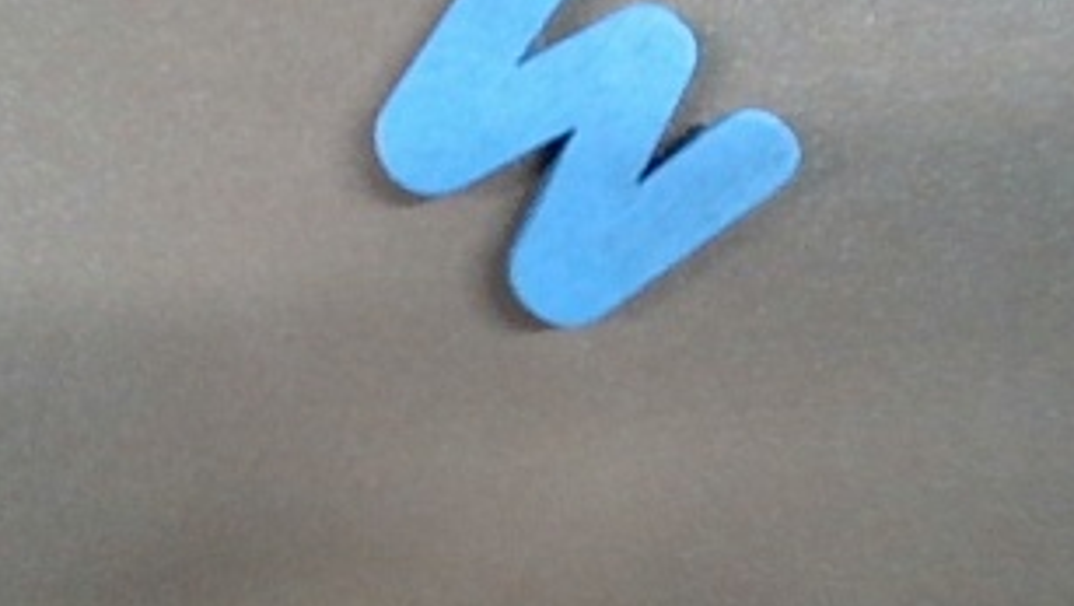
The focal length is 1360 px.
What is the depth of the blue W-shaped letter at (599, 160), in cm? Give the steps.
Physical span ≈ 3.4 cm
Opposite edges: (450, 11), (692, 253)
Apparent span = √((692 - 450)² + (253 - 11)²) = 342 px
Depth = focal length × physical span / apparent span = 1360 × 3.4 / 342 = 13.5 cm
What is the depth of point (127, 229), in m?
0.143
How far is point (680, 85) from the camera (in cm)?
13.6
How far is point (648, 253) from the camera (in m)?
0.138
